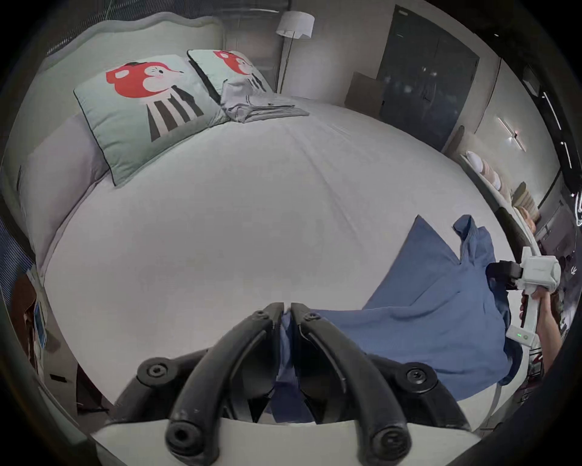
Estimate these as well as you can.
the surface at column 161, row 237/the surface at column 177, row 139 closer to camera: The surface at column 161, row 237.
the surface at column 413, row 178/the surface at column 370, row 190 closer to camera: The surface at column 370, row 190.
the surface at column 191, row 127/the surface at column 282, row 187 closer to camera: The surface at column 282, row 187.
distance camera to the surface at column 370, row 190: 325 millimetres.
